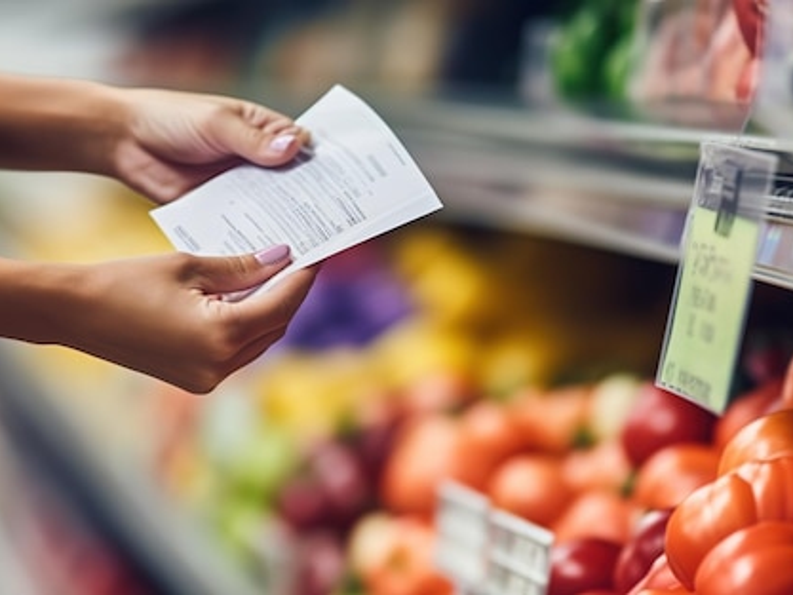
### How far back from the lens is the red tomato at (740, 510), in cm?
About 122.3 centimeters.

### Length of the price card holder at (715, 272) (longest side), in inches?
About 4.9 inches.

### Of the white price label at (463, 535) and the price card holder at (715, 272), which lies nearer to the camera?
The price card holder.

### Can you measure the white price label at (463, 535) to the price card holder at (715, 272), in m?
About 0.419 meters.

